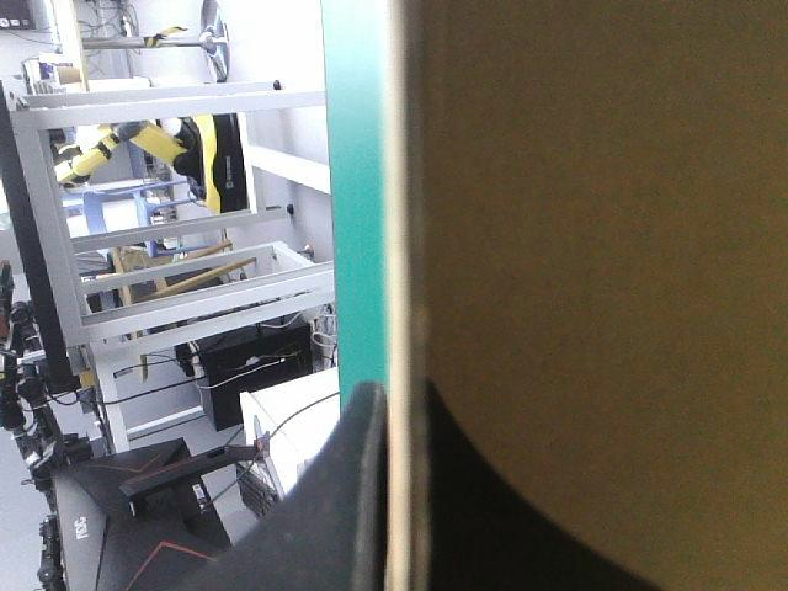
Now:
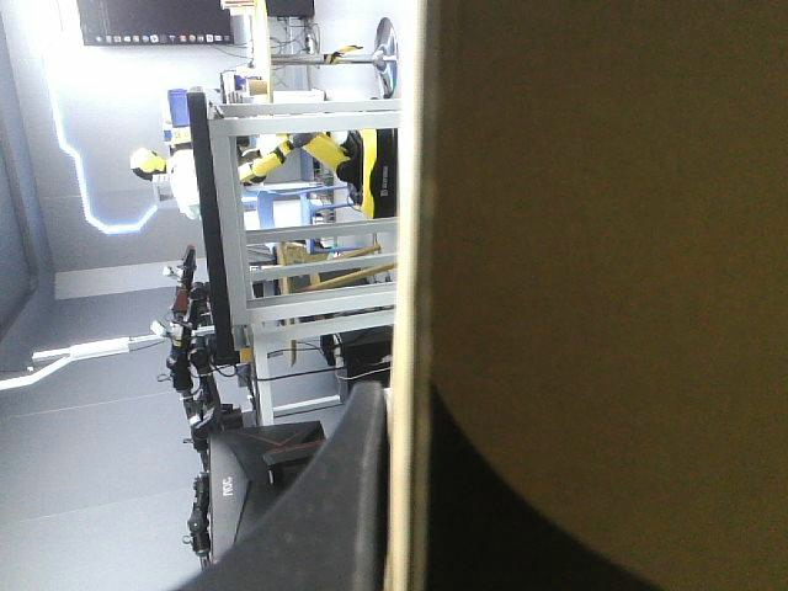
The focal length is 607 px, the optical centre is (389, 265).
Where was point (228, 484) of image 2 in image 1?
[81, 525]
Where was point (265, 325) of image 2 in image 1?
[107, 342]
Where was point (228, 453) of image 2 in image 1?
[78, 490]
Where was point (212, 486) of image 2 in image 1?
[62, 530]
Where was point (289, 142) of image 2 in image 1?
[114, 135]
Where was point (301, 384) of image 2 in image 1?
[157, 401]
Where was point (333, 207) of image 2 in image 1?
[173, 204]
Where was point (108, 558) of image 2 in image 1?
out of view
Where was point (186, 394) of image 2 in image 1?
[18, 432]
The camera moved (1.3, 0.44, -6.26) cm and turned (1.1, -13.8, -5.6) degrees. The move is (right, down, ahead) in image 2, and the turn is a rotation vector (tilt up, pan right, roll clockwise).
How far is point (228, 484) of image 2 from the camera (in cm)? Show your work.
Match in image 1: (81, 525)
Lens distortion: small
Corrected for the turn = (81, 525) rotated by (-1.1, 13.8, 5.6) degrees = (224, 493)
Parallax in y = 493 - 484 = 9 px, too small to triangulate
Estimated depth ≈ 182.9 cm
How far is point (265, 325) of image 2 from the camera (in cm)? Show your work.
Match in image 1: (107, 342)
Lens distortion: small
Corrected for the turn = (107, 342) rotated by (-1.1, 13.8, 5.6) degrees = (263, 328)
Parallax in y = 328 - 325 = 3 px, too small to triangulate
Estimated depth ≈ 175.7 cm
